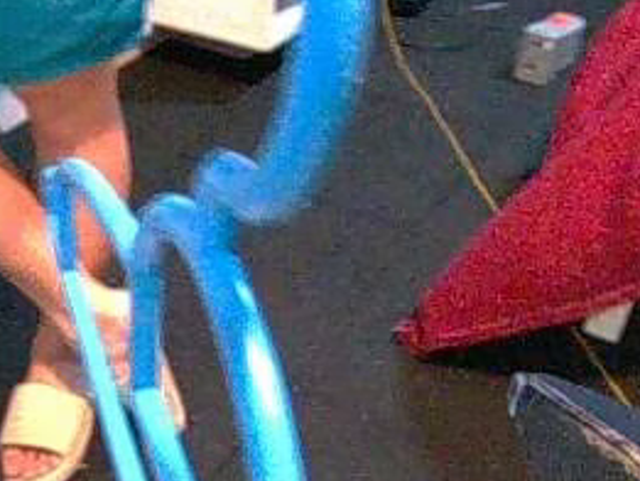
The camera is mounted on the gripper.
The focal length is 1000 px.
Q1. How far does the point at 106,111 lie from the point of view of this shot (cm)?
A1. Close to 100.9 centimetres.

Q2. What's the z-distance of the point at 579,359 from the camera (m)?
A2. The camera is 1.412 metres from the point at 579,359.

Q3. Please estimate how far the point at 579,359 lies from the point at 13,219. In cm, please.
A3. About 80.1 centimetres.

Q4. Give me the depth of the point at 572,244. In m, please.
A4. Somewhere near 1.228 metres.

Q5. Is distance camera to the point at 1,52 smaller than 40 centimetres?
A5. no

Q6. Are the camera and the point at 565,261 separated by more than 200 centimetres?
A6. no

